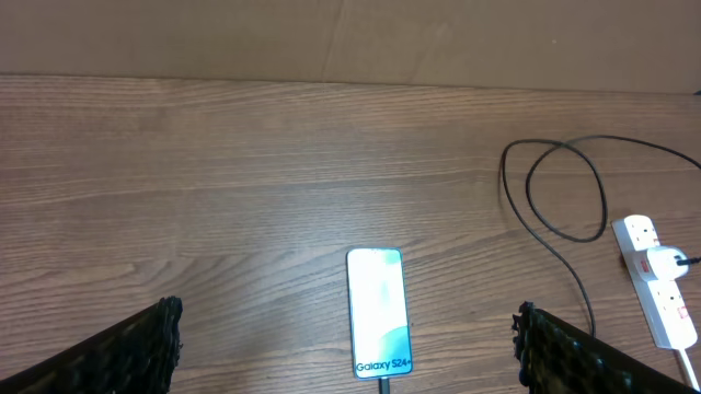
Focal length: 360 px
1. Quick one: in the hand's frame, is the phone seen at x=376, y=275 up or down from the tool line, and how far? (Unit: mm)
Go 227 millimetres down.
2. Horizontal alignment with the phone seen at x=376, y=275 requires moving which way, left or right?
The phone seen at x=376, y=275? right.
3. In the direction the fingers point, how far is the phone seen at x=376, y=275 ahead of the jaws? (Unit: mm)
I'd say 307 millimetres.
